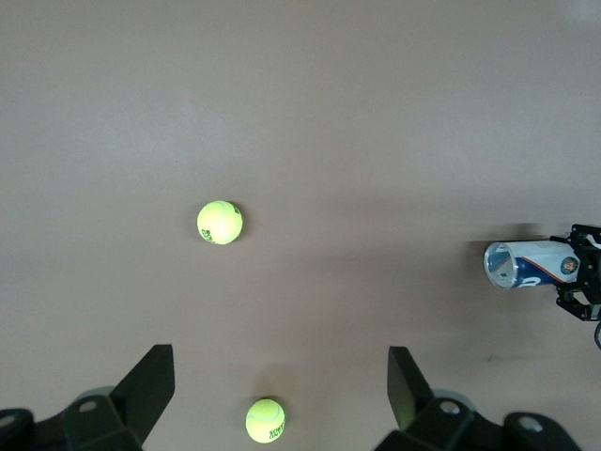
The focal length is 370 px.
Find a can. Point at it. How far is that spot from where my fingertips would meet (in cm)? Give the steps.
Where the fingertips would meet: pixel (280, 367), depth ≈ 16.4 cm
Can: pixel (514, 263), depth ≈ 53.3 cm
Forward = object depth - fingertip depth = 53.3 - 16.4 = 36.9 cm
Right of the fingertips ≈ 32.1 cm
Down from the fingertips ≈ -1.2 cm
Total distance = √(forward² + right² + down²) = √(36.9² + 32.1² + (-1.2)²) = 48.9 cm
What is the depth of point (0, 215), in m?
0.58
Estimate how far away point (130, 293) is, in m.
0.61
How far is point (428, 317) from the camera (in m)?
0.65
